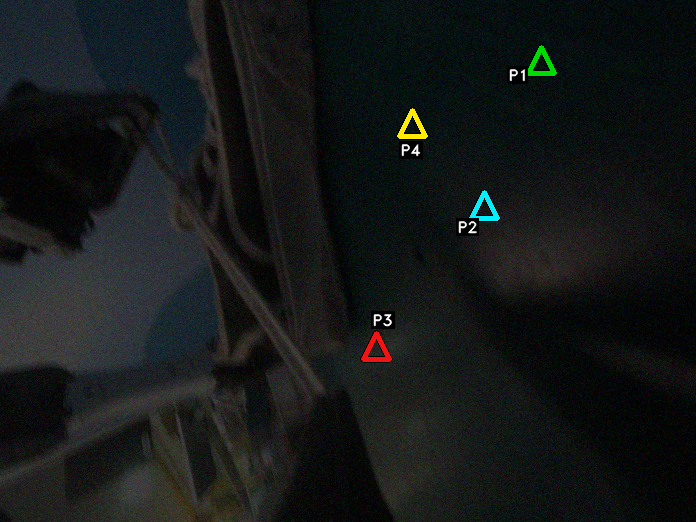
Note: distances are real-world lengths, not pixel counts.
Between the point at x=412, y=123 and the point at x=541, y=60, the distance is 3.7 centimeters.
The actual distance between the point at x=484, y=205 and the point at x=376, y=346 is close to 11.3 centimeters.
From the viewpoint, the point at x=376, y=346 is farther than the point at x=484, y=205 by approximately 9.6 centimeters.
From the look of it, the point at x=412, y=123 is 8.5 centimeters from the camera.
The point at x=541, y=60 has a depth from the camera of 5.2 centimeters.
